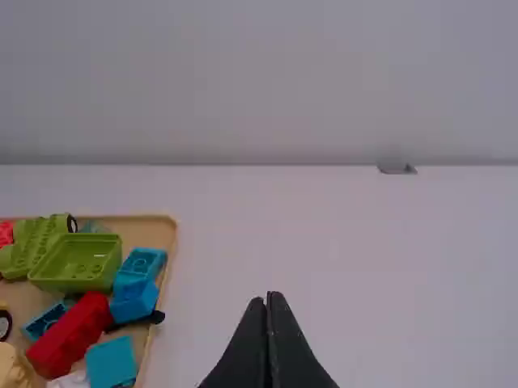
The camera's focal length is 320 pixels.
TCP to the red block near (70, 336) along tool axis ... 105 millimetres.
side shift to align with the green block near (79, 263) ... Left: 191 millimetres.
approach-axis distance from the gripper tips to the green block near (79, 263) ... 187 millimetres.
gripper-frame in-plane fingertip move to the cyan block near (112, 361) ... Left: 118 millimetres, down: 146 millimetres.
